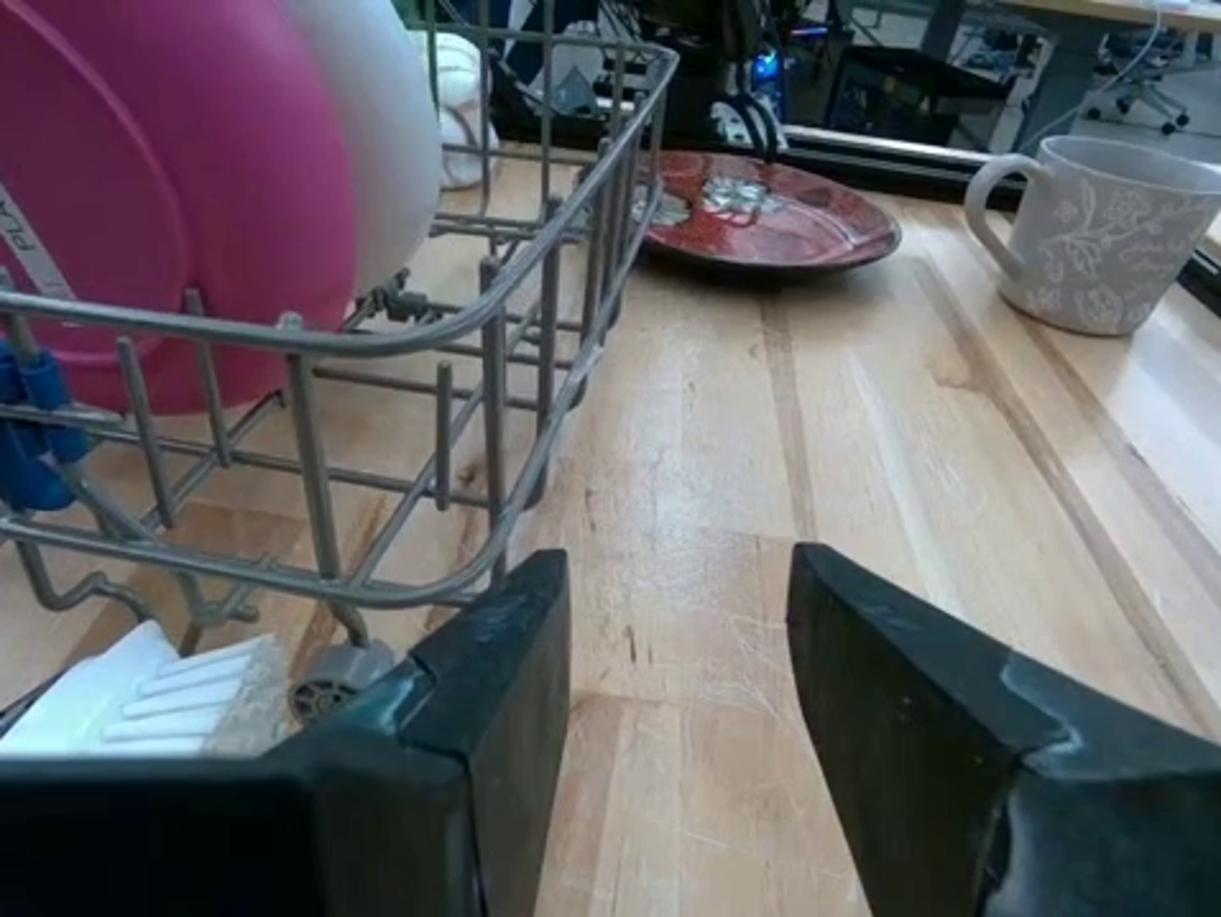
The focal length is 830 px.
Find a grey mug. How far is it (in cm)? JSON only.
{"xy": [1122, 203], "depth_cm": 45.1}
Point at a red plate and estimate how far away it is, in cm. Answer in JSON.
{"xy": [754, 218], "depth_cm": 55.8}
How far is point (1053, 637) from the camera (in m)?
0.280
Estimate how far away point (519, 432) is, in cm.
33.5
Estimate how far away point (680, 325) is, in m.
0.435
